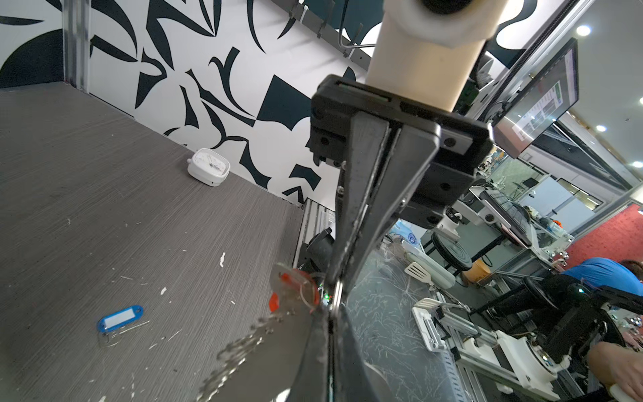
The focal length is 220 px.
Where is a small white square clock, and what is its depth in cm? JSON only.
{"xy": [208, 166], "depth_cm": 59.3}
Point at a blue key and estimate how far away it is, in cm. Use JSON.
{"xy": [120, 319], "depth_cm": 32.1}
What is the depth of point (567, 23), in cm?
51.8
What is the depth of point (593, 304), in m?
0.641
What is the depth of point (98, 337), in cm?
30.1
